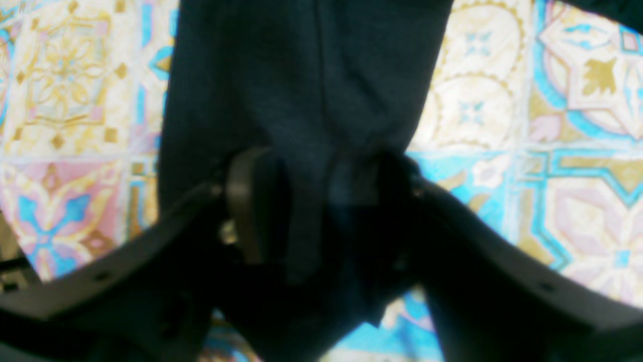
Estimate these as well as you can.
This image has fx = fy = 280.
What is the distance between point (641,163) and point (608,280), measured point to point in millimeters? 45
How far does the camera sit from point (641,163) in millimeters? 100
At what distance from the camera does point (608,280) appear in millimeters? 101
